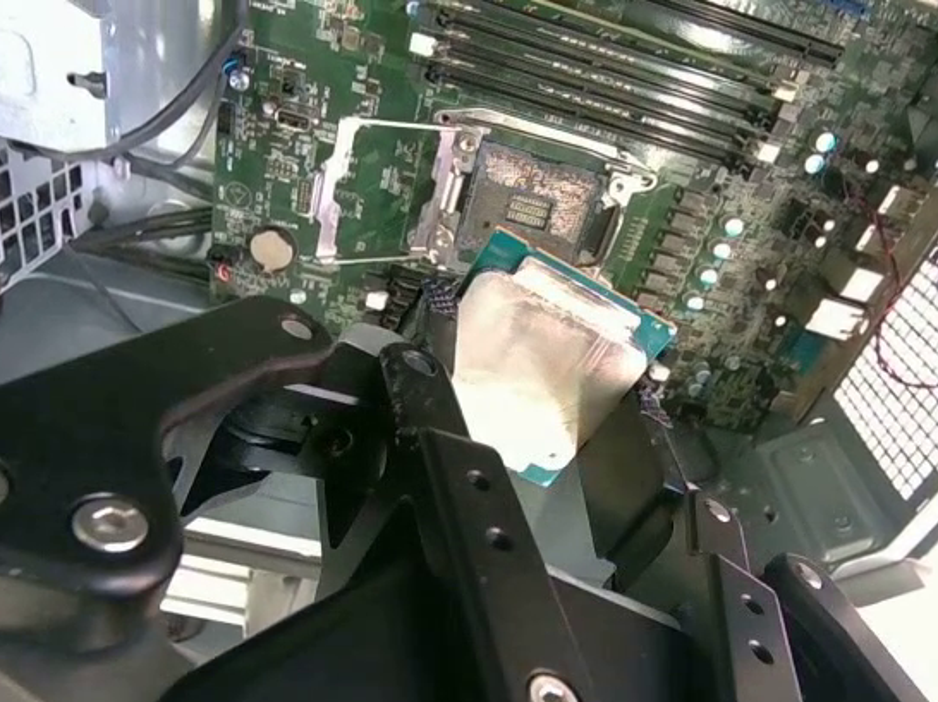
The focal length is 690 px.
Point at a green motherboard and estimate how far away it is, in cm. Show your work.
Location: (689, 150)
Edges: (246, 72), (864, 227)
Span in pixels = √((864 - 246)² + (227 - 72)²) = 637 px
Physical span ≈ 27.9 cm
Depth = focal length · physical span / span in pixels = 690 · 27.9 / 637 = 30.2 cm
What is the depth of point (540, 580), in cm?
7.6
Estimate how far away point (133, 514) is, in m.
0.063
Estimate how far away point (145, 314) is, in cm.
32.9
